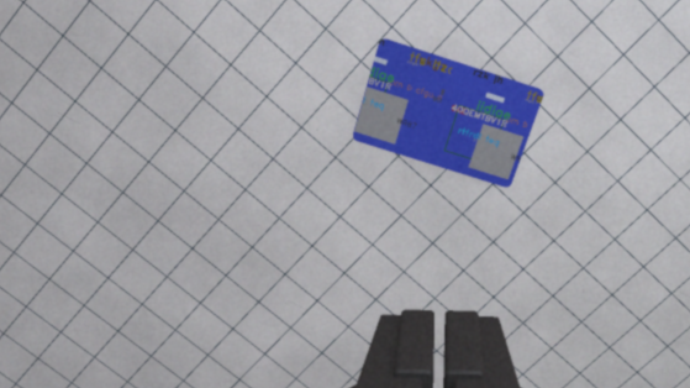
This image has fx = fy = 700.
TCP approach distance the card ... 0.218 m
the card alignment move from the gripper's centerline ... right by 0.001 m; up by 0.004 m
